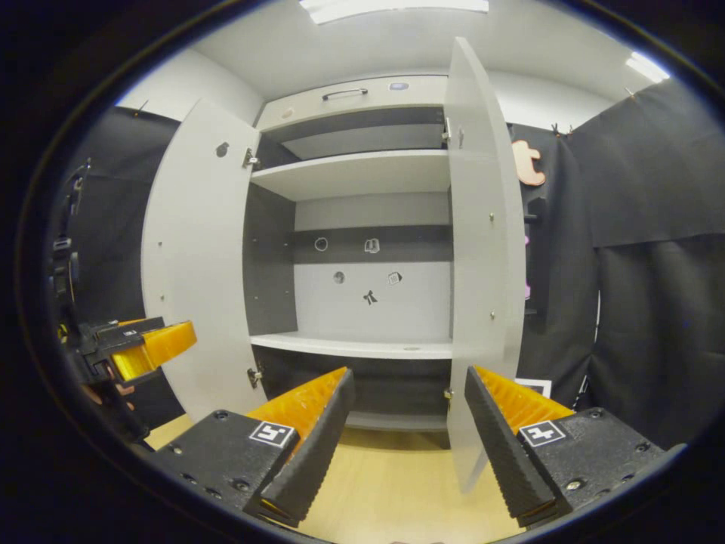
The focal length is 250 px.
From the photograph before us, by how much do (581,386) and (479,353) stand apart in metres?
1.240

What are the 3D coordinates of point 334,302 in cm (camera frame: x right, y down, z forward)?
(-9.1, 10.8, 75.5)

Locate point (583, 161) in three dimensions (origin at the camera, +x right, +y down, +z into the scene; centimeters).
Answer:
(101.0, -63.2, 67.1)

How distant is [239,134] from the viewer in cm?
44.3

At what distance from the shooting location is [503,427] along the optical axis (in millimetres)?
67

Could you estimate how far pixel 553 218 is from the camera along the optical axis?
0.788m

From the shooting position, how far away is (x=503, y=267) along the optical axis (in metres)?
0.165

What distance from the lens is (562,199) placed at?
77.1cm

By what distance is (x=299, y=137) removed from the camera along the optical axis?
566 millimetres

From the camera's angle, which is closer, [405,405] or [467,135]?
[467,135]

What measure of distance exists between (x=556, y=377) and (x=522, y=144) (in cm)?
132.3

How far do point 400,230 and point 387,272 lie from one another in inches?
5.84

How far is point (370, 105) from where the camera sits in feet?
1.404

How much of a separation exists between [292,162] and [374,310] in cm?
58.6

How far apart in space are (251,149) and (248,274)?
0.359 metres

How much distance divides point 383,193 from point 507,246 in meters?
0.606

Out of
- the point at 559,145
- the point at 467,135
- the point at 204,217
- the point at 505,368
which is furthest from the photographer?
the point at 559,145

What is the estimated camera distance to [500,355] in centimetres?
16.2

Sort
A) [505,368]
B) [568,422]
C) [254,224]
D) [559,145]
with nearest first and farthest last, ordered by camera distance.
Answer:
[568,422], [505,368], [254,224], [559,145]

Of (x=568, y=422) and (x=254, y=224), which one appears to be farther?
(x=254, y=224)

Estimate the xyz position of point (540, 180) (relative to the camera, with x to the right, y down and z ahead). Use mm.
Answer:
(782, -488, 809)

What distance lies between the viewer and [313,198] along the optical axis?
73.6cm

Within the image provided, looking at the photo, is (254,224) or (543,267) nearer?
(254,224)
